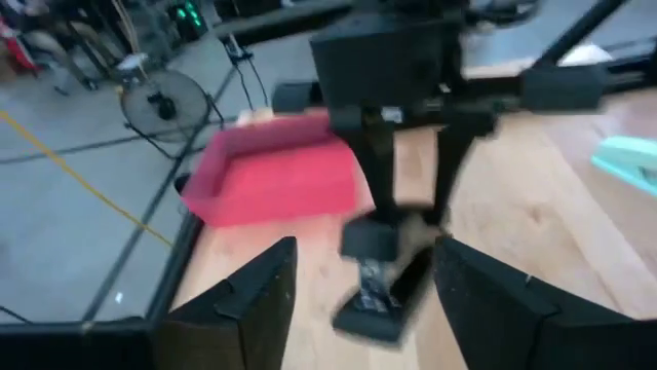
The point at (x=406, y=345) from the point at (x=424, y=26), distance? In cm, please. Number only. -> 29.9
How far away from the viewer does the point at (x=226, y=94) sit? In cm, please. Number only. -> 292.6
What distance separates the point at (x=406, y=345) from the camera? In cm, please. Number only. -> 32.7
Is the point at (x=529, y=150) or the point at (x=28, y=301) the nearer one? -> point at (x=529, y=150)
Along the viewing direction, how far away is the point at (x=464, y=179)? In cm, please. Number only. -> 46.6
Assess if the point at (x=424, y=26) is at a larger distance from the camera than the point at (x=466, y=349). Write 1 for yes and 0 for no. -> 1
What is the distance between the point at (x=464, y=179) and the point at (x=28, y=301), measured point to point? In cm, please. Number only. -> 226.2
